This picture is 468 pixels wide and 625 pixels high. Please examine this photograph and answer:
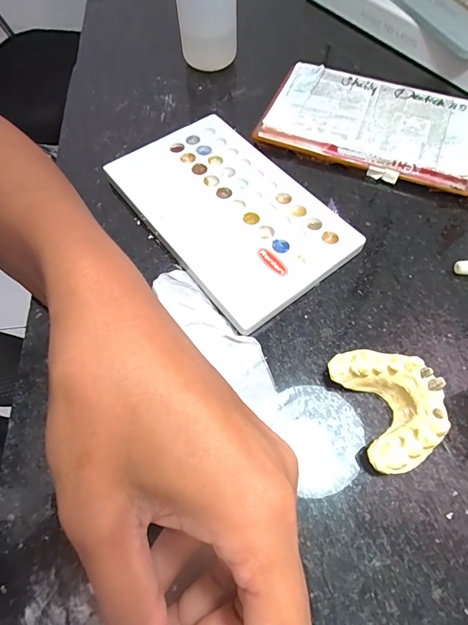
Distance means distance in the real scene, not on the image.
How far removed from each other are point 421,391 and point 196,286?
12.7 cm

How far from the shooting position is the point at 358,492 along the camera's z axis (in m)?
0.16

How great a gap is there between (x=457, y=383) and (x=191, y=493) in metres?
0.15

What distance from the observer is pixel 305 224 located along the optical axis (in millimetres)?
214

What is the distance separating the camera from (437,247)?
217 mm

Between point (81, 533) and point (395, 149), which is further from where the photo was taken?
point (395, 149)

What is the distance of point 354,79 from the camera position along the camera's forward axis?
273 millimetres

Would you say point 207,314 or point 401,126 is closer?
point 207,314

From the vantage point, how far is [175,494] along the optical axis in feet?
0.33

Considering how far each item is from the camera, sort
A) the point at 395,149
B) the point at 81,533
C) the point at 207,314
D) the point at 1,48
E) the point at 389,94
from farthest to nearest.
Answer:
the point at 1,48 → the point at 389,94 → the point at 395,149 → the point at 207,314 → the point at 81,533

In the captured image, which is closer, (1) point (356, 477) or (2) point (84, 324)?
(2) point (84, 324)

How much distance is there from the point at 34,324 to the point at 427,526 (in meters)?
0.22

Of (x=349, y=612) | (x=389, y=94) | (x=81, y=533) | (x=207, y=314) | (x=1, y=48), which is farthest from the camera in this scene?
(x=1, y=48)

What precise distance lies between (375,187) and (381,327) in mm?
107

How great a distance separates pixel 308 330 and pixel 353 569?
0.353ft

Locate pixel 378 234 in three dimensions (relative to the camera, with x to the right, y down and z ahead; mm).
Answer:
(91, -49, 222)

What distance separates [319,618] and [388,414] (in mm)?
88

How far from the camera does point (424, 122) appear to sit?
0.820 ft

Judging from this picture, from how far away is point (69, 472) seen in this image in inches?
4.11

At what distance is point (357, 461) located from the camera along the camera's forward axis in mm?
163

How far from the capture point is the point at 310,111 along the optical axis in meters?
0.26

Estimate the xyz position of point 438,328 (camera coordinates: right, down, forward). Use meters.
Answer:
(0.112, 0.009, 0.193)

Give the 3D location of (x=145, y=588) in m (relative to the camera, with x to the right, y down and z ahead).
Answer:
(-0.028, 0.086, 0.110)
